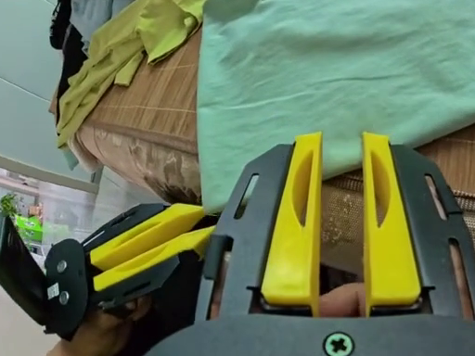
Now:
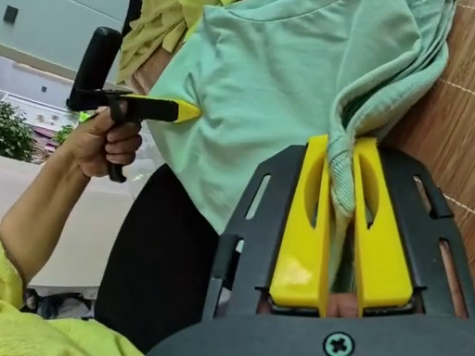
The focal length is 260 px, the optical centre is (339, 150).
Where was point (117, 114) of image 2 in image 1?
moved
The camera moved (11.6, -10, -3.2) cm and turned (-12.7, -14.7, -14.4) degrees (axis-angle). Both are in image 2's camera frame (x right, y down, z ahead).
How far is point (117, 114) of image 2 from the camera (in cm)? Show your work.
Same point in image 1: it moved, so can't triangulate
Depth by eye: about 23.0 cm
